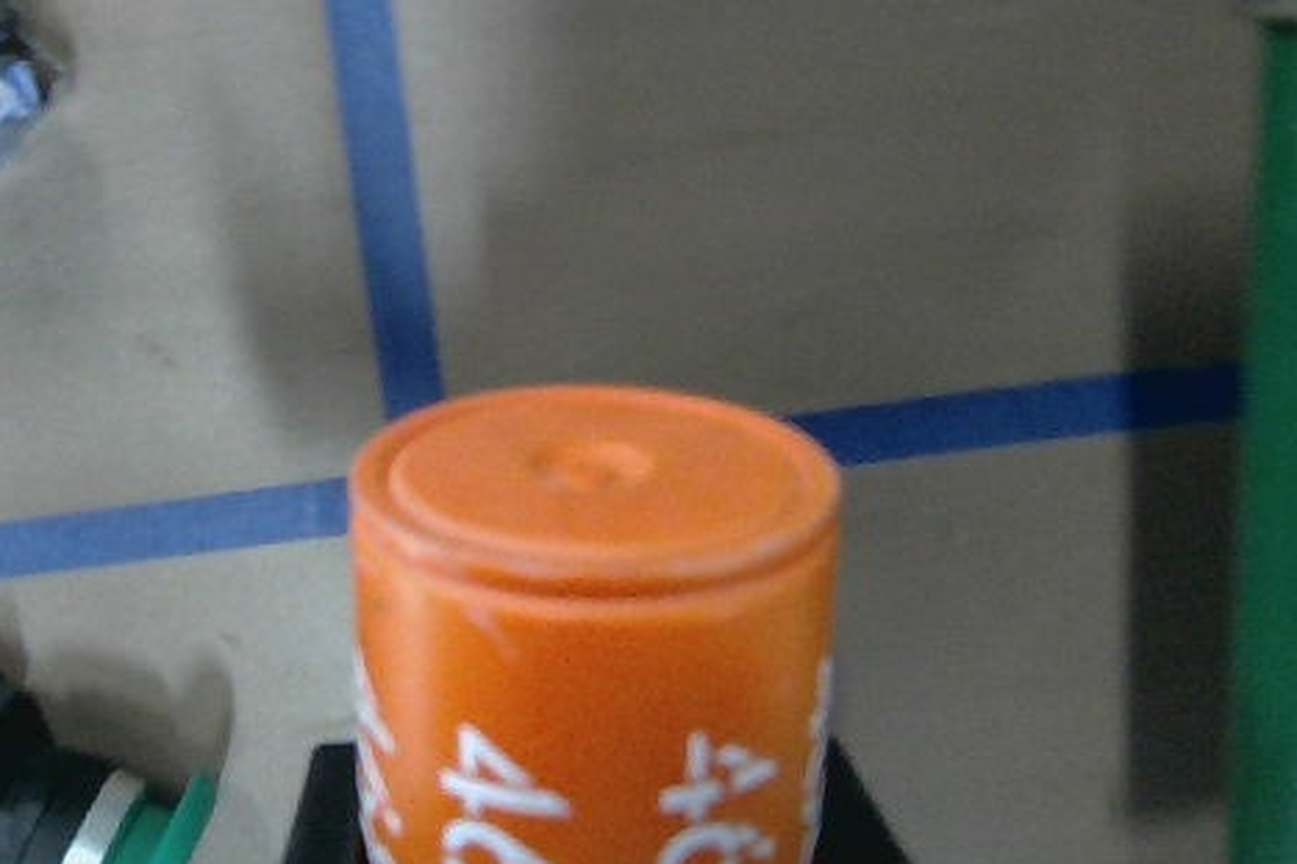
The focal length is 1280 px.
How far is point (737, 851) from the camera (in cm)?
11.8
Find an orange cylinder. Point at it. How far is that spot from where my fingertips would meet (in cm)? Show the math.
Where the fingertips would meet: pixel (587, 800), depth ≈ 16.0 cm
Orange cylinder: pixel (595, 568), depth ≈ 11.1 cm
Ahead = object depth - fingertip depth = 11.1 - 16.0 = -4.9 cm
Right of the fingertips ≈ -0.3 cm
Down from the fingertips ≈ -3.8 cm
Straight-line distance = sqrt(ahead^2 + right^2 + down^2) = sqrt((-4.9)^2 + (-0.3)^2 + (-3.8)^2) = 6.2 cm
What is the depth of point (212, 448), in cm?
20.7
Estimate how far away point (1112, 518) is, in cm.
20.9
